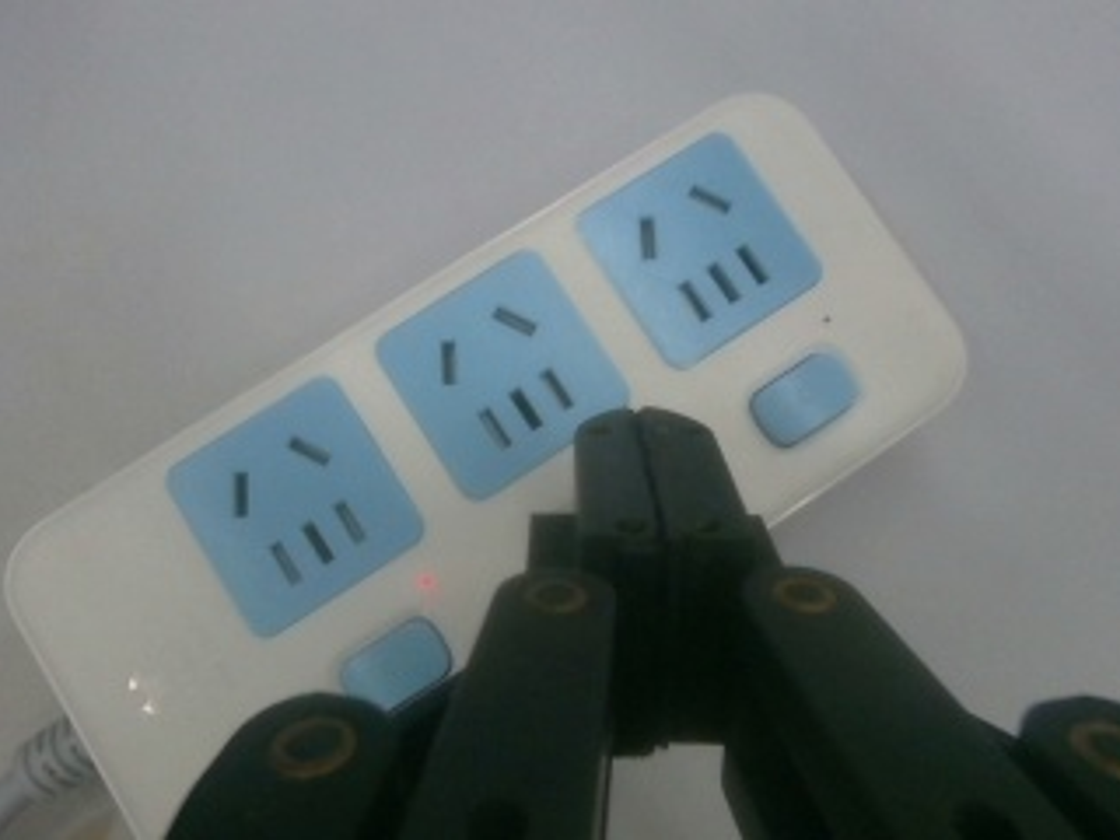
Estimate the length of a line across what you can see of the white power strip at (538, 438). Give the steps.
Real size ≈ 16.4 cm
Endpoints: (75, 719), (883, 230)
Apparent size = √((883 − 75)² + (719 − 230)²) = 944 px
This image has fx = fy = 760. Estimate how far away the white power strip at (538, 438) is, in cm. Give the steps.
Depth = focal length × real size ÷ apparent size = 760 × 16.4 ÷ 944 = 13.2 cm
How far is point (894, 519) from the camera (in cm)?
16.2
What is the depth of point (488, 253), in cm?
13.7
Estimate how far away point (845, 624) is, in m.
0.067
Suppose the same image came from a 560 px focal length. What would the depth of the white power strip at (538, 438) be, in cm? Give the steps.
Depth = focal length × real size ÷ apparent size = 560 × 16.4 ÷ 944 = 9.7 cm
